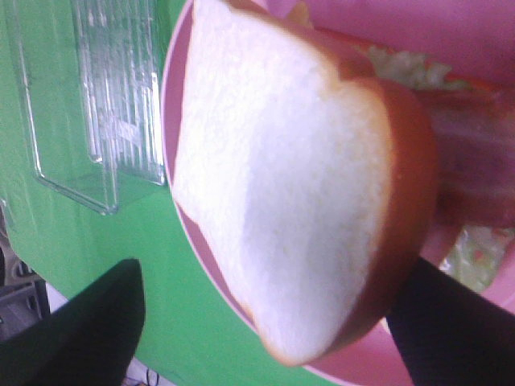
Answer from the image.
Query: Left or right of the gripper: the plate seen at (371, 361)?
Result: right
Query: Looking through the wrist camera, do I go up or down to face the plate head-on?
Result: down
Query: How far forward until the jaws are level with the plate? Answer in mm. Just the number.
Result: 41
